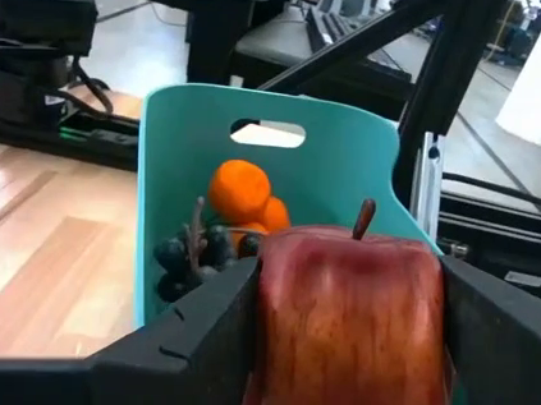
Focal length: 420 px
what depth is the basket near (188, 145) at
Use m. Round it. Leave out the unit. 0.31
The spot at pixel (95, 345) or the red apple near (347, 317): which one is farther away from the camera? spot at pixel (95, 345)
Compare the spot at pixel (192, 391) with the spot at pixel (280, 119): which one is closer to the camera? spot at pixel (192, 391)
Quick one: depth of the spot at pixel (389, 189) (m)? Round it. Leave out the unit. 0.31
